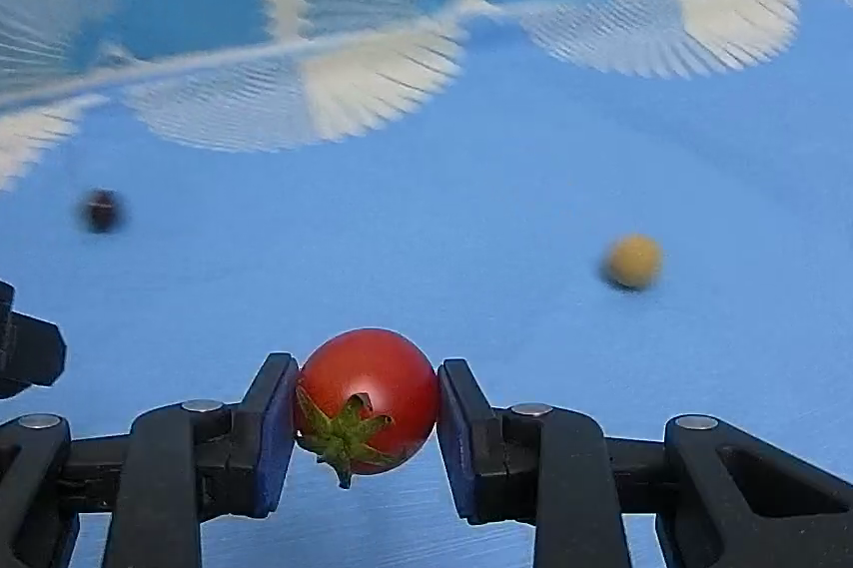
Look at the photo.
Operator: need width of the red tomato
Robot: 3 centimetres
Operator: So how far away from us is the red tomato in this picture?
(a) 7 centimetres (b) 4 centimetres (c) 13 centimetres
Robot: (c)
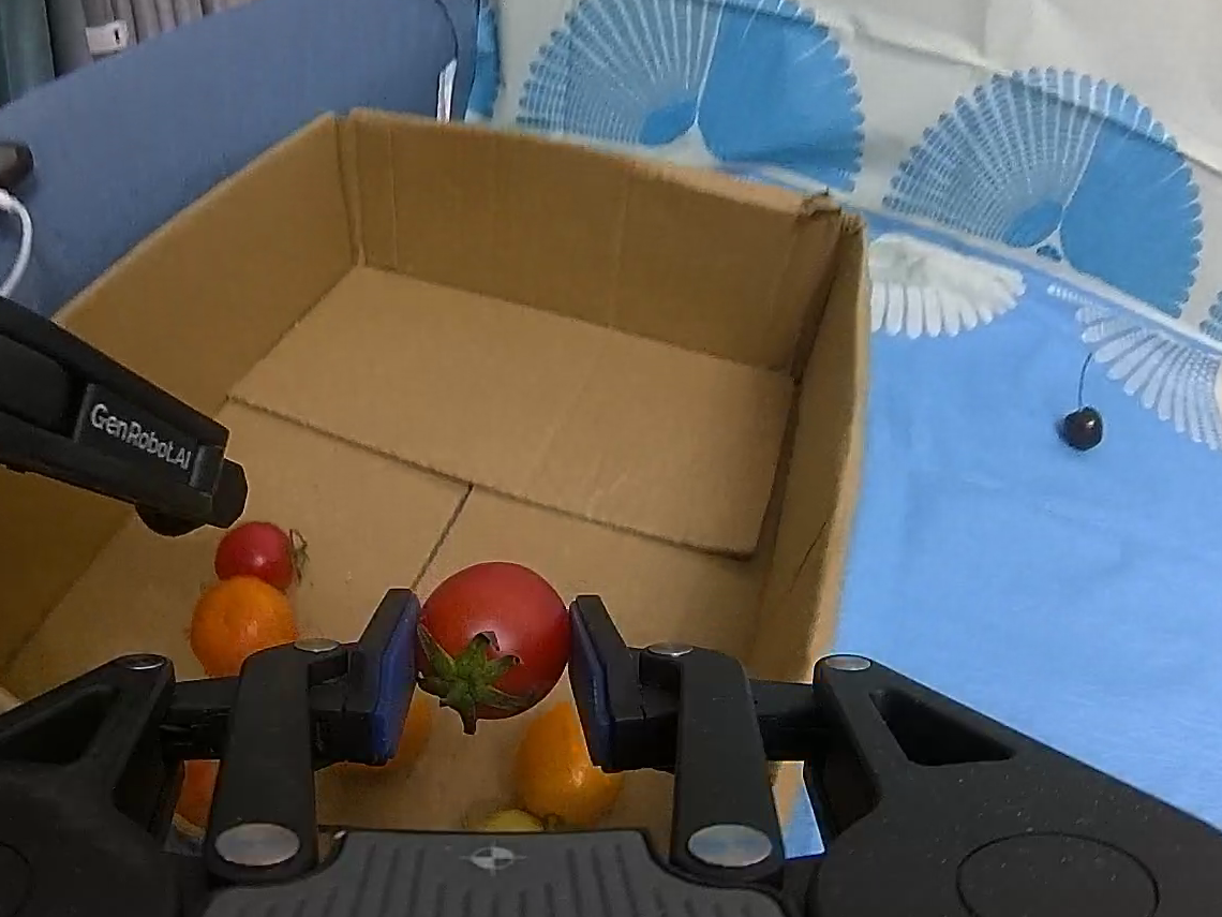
Operator: So how far away from us is the red tomato at (493, 632) in this picture?
(a) 127 centimetres (b) 28 centimetres (c) 59 centimetres (d) 13 centimetres
Robot: (d)
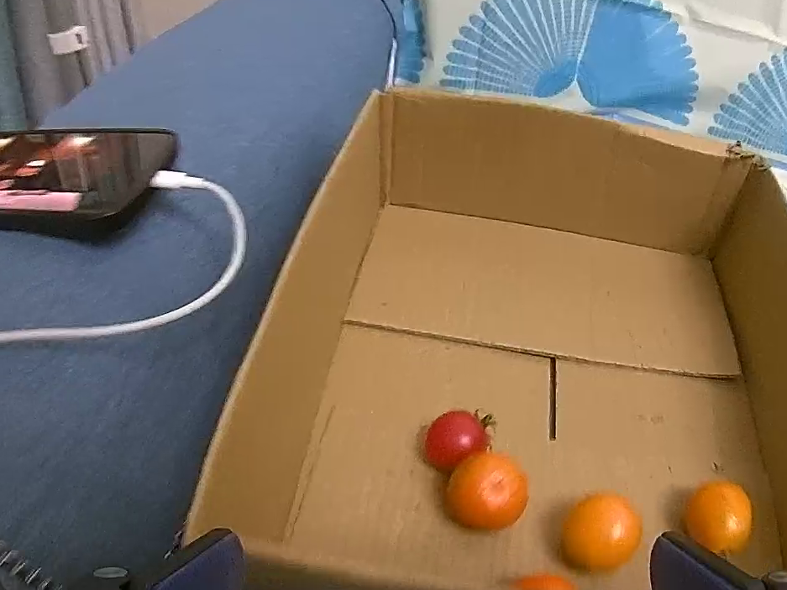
Operator: So how far away from us is the cardboard box in this picture?
(a) 43 centimetres (b) 31 centimetres
Robot: (a)
